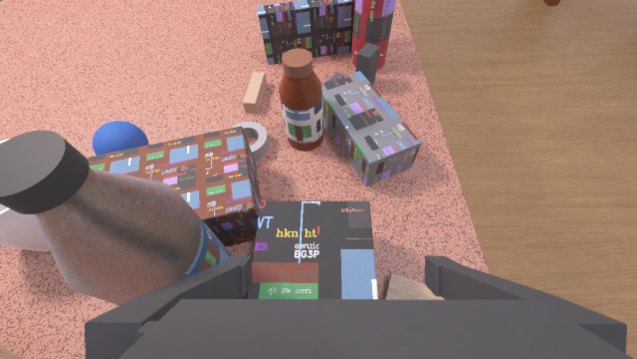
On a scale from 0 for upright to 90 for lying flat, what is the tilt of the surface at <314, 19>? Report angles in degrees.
0
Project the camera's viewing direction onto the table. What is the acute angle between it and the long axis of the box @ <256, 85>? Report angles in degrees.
9
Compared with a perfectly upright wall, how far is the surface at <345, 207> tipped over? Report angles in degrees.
90
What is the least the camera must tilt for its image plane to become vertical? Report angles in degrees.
57
